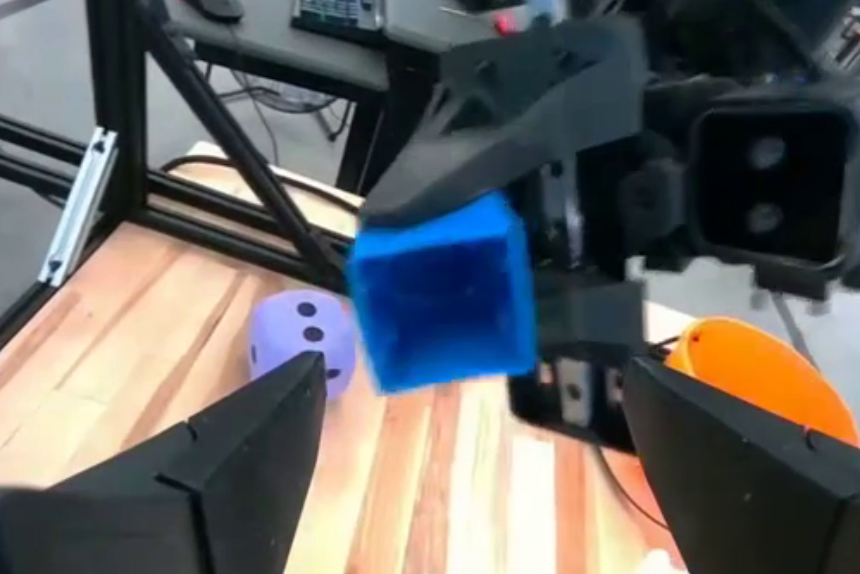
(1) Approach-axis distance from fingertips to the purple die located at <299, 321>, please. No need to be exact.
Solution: Still 33 cm.
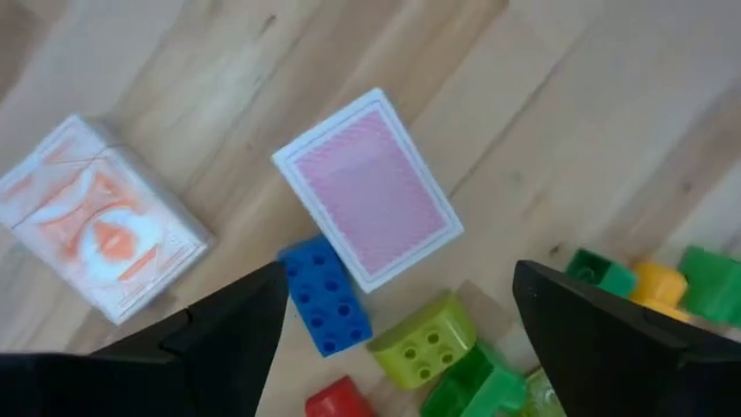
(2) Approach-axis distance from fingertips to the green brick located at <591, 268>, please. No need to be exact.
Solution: Still 10 cm.
